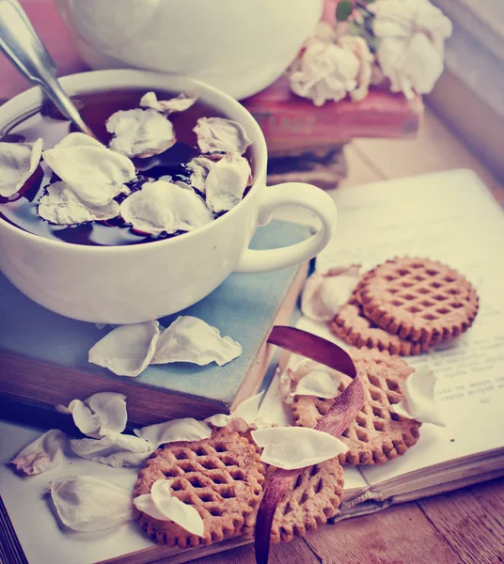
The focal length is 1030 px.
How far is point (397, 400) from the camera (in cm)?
48.3
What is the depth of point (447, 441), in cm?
47.6
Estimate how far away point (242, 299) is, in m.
0.502
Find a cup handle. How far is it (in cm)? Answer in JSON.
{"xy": [299, 248], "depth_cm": 47.8}
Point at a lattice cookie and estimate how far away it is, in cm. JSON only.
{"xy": [206, 487], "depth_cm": 44.6}
